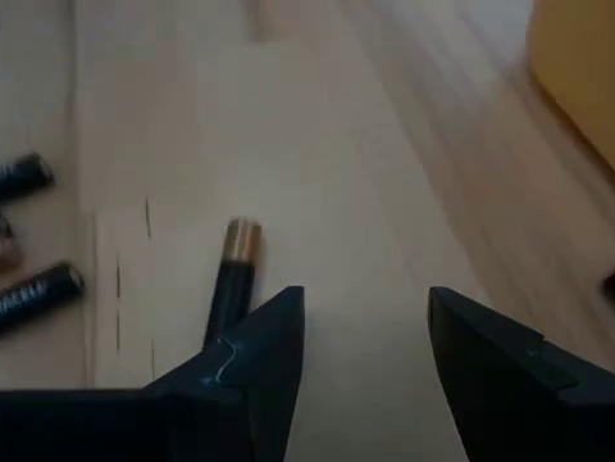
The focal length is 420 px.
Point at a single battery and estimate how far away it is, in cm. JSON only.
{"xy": [231, 277], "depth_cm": 11.3}
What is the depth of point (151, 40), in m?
0.173
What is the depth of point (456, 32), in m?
0.178
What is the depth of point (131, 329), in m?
0.114
